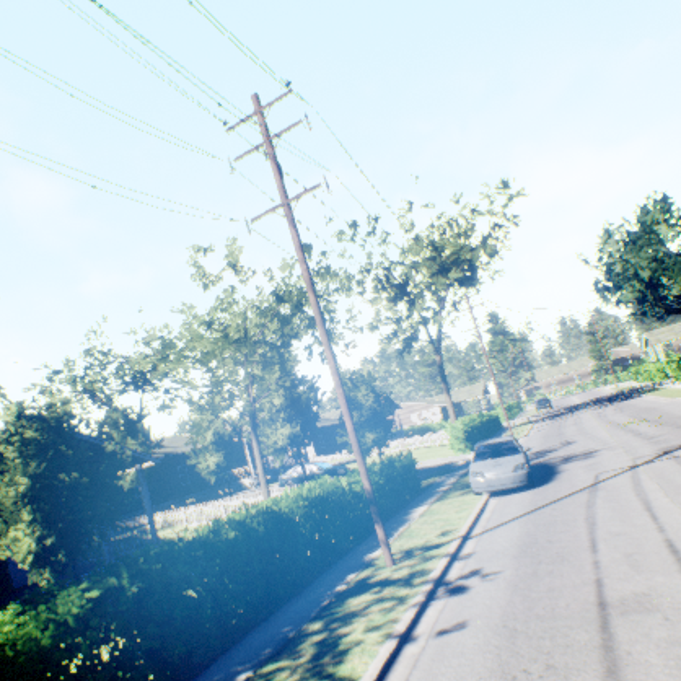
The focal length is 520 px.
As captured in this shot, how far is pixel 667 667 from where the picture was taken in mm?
5138

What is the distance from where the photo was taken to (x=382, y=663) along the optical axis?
6566 millimetres

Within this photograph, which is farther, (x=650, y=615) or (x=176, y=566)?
(x=176, y=566)

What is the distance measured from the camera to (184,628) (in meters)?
8.05

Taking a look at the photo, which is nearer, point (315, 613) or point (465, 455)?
point (315, 613)

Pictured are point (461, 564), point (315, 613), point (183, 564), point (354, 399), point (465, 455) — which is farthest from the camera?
point (465, 455)

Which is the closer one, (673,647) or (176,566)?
(673,647)

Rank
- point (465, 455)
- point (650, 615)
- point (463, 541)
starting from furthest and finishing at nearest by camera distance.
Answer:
point (465, 455), point (463, 541), point (650, 615)

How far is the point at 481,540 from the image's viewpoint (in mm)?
11995

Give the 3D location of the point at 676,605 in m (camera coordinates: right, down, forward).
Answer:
(4.10, 3.27, 6.39)

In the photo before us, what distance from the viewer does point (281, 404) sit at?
89.3 ft

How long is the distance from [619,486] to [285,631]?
31.4 ft

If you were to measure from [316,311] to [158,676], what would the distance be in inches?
314

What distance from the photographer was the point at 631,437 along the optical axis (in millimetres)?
22050

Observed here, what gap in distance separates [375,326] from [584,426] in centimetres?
1897

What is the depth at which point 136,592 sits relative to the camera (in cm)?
753

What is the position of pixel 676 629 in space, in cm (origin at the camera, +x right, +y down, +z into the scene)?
(374, 326, 581)

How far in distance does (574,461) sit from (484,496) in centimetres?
488

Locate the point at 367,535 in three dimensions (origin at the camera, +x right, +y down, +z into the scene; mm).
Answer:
(794, 6059, 15685)

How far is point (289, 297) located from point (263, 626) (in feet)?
39.1

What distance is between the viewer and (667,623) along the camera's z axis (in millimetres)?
6007

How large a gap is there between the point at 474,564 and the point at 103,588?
692 centimetres

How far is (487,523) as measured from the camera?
13.5 meters
